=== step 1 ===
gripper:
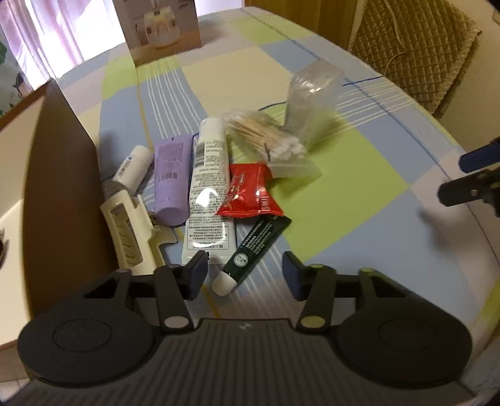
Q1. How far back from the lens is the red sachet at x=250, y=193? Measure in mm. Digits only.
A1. 178

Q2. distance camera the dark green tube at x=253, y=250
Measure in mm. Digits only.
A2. 174

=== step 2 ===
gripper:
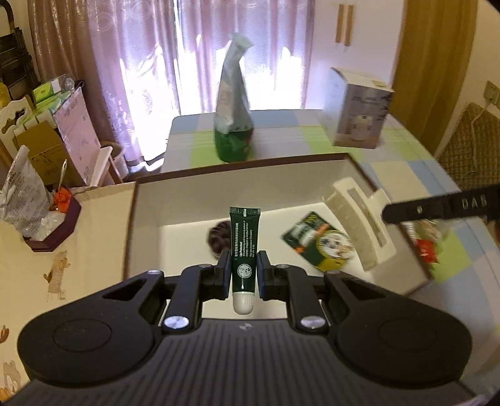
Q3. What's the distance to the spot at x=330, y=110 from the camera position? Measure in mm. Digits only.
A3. 569

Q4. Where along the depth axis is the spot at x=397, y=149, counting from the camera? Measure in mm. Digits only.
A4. 580

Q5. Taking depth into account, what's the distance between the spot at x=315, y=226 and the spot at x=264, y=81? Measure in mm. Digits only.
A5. 1327

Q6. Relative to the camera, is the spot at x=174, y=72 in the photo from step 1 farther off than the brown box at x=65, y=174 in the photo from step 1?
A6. Yes

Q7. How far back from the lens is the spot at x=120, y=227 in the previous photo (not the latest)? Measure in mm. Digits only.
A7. 172

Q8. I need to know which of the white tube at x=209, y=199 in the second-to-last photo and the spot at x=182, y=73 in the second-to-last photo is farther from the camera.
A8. spot at x=182, y=73 in the second-to-last photo

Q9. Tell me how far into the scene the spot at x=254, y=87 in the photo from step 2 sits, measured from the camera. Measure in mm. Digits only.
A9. 1450

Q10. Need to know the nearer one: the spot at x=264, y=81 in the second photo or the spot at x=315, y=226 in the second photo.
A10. spot at x=315, y=226 in the second photo

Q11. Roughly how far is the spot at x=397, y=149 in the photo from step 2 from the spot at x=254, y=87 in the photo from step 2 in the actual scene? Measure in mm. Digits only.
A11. 1135

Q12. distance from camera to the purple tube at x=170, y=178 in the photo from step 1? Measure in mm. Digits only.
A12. 195

